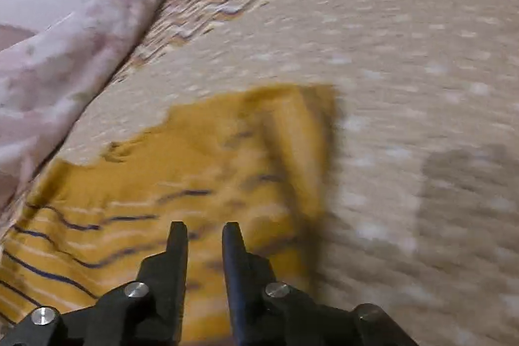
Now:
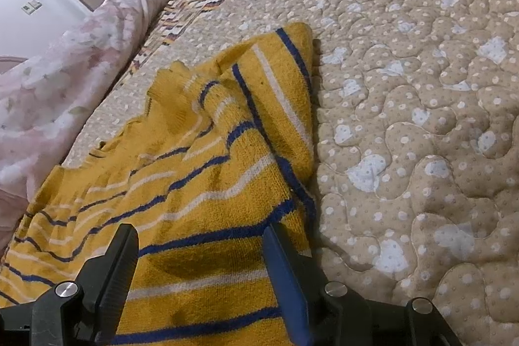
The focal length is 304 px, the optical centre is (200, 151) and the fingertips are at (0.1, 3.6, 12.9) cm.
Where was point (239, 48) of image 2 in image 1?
[267, 91]
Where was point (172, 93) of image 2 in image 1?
[198, 126]
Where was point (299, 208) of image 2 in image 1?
[302, 248]
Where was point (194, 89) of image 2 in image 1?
[222, 130]
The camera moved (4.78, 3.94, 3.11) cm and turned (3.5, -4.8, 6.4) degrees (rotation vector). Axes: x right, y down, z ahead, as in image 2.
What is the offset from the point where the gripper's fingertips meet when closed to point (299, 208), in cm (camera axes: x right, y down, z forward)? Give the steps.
Same point in image 1: (302, 248)
Lens distortion: too large to triangulate
Estimated depth ≈ 11.7 cm
Right of the camera ≈ 4.0 cm
Down from the camera ≈ 2.3 cm
Offset = (right, down, depth) − fingertips = (4.0, 2.3, 11.7) − (0.1, 3.6, 12.9) = (3.9, -1.3, -1.2) cm
Between the fingers? maybe
